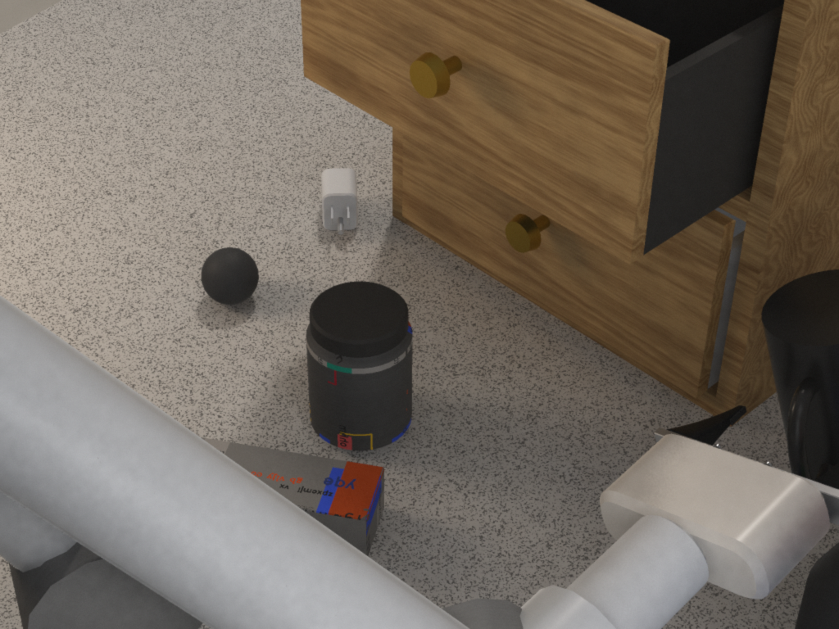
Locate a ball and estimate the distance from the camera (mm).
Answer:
[229, 276], 1146 mm

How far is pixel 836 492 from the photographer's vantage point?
81.6cm

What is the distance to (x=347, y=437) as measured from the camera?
1.041 meters

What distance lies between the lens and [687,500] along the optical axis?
0.830 meters

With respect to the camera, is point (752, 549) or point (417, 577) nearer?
point (752, 549)

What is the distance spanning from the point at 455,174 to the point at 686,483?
0.391m

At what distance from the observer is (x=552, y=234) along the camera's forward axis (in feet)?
3.636

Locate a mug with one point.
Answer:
(806, 368)

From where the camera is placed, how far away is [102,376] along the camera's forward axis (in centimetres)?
63.9

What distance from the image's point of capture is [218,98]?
1.402 meters

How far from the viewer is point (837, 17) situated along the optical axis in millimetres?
904

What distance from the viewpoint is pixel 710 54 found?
875 millimetres

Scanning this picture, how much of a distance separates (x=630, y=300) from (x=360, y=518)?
0.256 metres

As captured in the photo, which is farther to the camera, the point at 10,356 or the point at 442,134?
the point at 442,134

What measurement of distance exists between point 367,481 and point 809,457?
269 mm

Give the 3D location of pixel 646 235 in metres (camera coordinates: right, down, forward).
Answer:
(0.133, -0.046, 0.920)

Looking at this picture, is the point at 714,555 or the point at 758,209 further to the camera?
the point at 758,209

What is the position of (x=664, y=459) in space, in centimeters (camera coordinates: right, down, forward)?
(13.5, 8.0, 86.3)

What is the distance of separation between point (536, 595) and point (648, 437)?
0.296 m
